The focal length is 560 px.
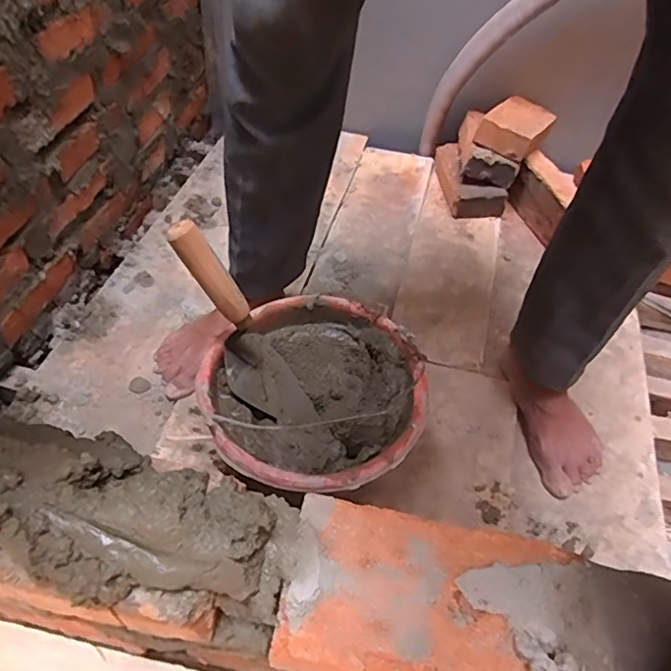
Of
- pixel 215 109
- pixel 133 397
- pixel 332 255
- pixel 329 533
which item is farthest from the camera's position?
pixel 215 109

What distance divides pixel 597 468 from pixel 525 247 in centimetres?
42.0

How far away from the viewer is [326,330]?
69.2 cm

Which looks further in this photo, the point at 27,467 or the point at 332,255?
the point at 332,255

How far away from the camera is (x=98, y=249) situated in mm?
938

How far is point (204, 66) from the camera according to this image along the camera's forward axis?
1177mm

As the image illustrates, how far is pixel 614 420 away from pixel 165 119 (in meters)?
0.93

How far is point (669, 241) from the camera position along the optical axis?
1.710 feet

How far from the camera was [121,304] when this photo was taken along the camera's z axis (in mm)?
867

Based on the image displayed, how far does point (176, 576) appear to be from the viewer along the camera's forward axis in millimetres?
330

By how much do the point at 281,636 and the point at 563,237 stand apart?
0.50 meters

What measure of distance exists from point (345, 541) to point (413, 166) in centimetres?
94.2

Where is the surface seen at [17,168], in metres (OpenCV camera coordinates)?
(-0.393, -0.207, 0.693)

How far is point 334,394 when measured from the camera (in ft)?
2.19

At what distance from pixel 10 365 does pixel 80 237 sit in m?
0.22

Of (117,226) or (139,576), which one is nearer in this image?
(139,576)

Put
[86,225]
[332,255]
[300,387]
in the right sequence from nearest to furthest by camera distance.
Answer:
[300,387] < [86,225] < [332,255]

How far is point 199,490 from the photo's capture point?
1.148 feet

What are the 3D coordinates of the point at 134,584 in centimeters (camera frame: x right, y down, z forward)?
(-11.8, 14.6, 33.0)

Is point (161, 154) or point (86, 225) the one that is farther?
point (161, 154)

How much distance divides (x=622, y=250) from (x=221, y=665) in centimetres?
50.9

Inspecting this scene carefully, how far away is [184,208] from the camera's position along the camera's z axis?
102.8 centimetres

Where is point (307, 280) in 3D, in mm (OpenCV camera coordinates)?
(-47, -93, 942)
